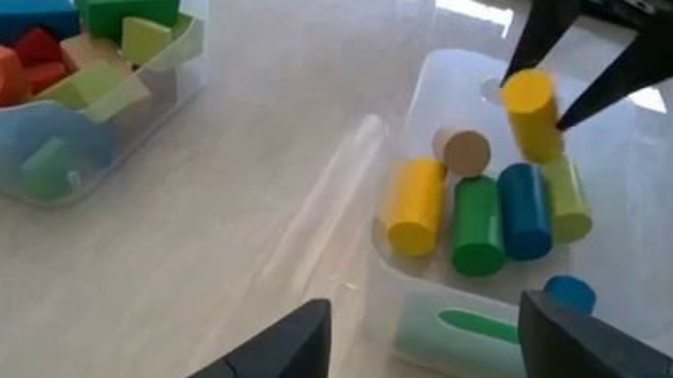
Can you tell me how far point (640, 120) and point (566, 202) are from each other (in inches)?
7.51

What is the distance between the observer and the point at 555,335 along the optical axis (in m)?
0.08

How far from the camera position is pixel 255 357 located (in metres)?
0.07

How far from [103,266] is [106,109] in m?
0.10

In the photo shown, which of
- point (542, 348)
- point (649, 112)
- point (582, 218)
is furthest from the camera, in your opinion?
point (649, 112)

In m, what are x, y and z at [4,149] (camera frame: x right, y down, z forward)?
(-0.183, -0.021, 0.294)

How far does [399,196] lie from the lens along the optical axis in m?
0.32

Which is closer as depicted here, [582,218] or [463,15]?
[582,218]

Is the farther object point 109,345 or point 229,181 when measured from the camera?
point 229,181

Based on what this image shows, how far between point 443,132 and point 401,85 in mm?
122

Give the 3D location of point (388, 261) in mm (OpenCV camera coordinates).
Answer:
(32, 45, 317)

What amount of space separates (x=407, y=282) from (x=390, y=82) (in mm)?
259

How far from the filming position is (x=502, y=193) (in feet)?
1.10

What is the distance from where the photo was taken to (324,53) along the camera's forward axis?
18.87 inches

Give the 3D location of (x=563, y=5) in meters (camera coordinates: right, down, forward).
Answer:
(0.130, -0.105, 0.298)

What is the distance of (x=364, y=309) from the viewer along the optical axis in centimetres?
29.0

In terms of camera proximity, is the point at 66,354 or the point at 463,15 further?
the point at 463,15

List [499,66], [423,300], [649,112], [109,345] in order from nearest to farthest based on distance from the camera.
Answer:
[423,300] → [109,345] → [499,66] → [649,112]

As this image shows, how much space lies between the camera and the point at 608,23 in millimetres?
583

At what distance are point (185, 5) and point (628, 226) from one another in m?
0.36

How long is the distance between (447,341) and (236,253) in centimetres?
13.5

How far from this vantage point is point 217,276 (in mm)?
300

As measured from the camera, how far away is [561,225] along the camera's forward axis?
32.7 cm
